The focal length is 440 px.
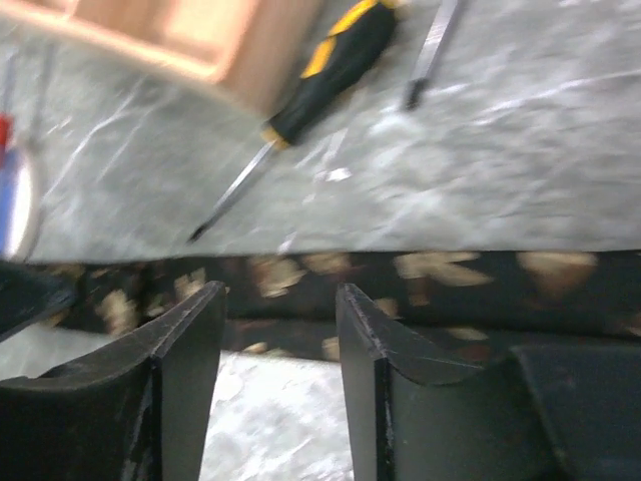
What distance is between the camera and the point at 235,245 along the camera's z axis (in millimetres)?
235

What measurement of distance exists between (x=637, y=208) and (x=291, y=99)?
15.3cm

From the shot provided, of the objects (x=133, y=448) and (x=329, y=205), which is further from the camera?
(x=329, y=205)

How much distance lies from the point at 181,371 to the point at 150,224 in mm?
187

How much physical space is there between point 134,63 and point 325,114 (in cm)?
13.6

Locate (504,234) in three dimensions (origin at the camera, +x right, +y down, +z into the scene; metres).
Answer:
(0.078, -0.002, 0.189)

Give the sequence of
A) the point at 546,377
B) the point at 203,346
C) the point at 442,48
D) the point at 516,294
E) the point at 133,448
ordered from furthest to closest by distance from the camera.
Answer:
the point at 442,48 → the point at 516,294 → the point at 203,346 → the point at 133,448 → the point at 546,377

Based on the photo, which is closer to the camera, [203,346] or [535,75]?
[203,346]

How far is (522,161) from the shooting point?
188mm

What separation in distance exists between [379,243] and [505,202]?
0.187ft

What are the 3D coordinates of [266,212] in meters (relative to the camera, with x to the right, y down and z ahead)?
(-0.029, -0.015, 0.229)

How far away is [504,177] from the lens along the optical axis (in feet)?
0.62

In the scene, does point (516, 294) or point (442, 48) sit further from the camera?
point (442, 48)

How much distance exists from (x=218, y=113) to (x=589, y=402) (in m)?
0.24

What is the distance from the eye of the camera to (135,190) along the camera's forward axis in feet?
0.86

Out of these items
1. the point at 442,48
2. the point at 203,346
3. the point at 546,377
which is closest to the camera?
the point at 546,377

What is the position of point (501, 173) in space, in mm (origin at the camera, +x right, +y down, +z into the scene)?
(78, -29, 191)

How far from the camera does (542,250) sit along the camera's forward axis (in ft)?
0.60

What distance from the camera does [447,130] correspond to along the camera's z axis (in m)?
0.20

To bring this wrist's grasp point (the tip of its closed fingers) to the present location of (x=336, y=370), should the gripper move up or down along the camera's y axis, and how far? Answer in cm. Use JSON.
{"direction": "down", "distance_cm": 4.4}

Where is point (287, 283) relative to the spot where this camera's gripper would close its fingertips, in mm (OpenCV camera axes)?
(-3, 3, 69)

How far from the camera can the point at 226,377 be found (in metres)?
0.23

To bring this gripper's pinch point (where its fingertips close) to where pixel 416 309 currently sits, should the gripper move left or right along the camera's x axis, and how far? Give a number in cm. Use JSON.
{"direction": "right", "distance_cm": 5.6}

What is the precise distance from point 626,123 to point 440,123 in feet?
0.23

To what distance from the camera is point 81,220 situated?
27.8 cm

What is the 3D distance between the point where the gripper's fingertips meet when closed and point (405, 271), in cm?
7.2

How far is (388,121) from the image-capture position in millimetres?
210
